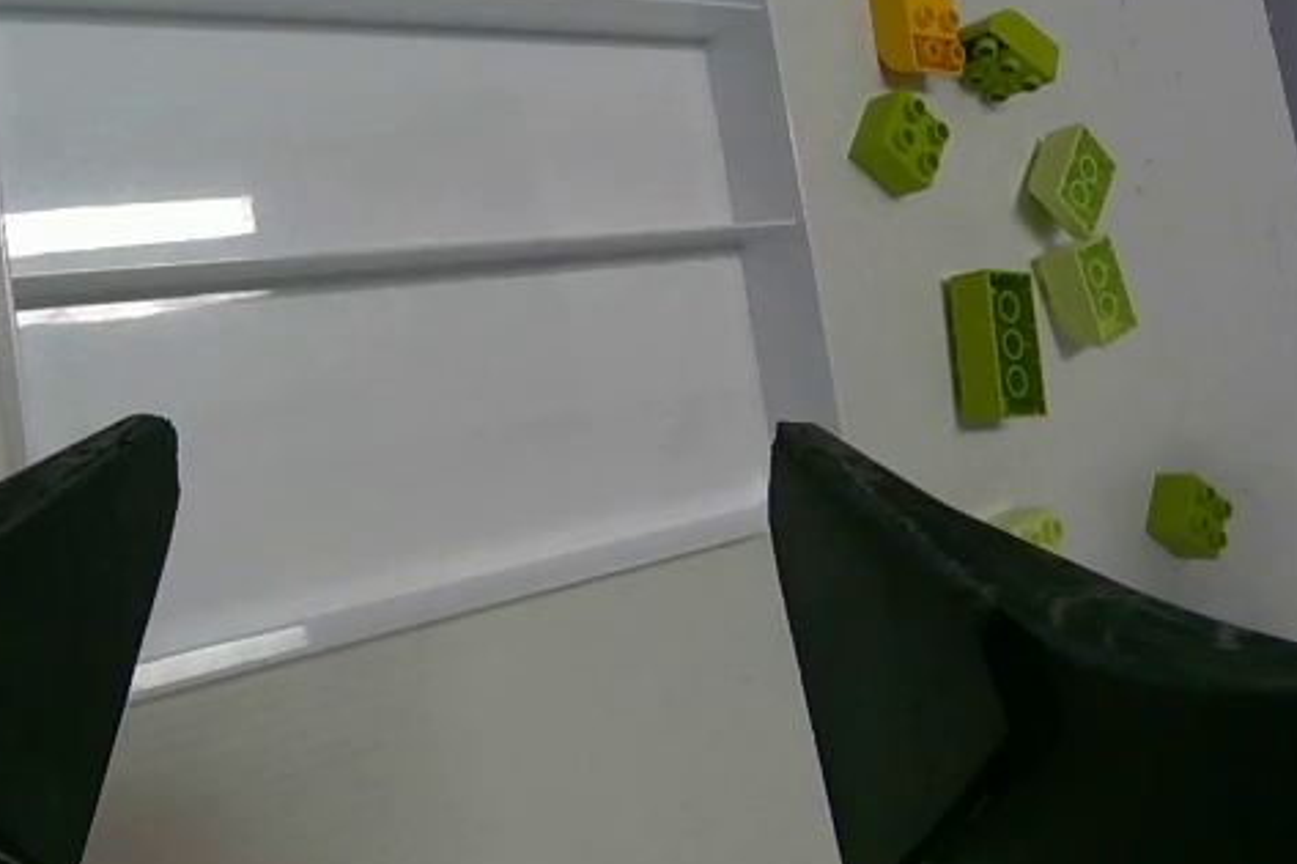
The estimated width of the small lime brick at pixel (900, 135) is 3.9 centimeters.
Of the white tray and the small lime brick at pixel (900, 135), the one with the larger depth is the small lime brick.
The direct distance between the small lime brick at pixel (900, 135) and the white tray at pixel (390, 160) works out to 22.3 centimeters.
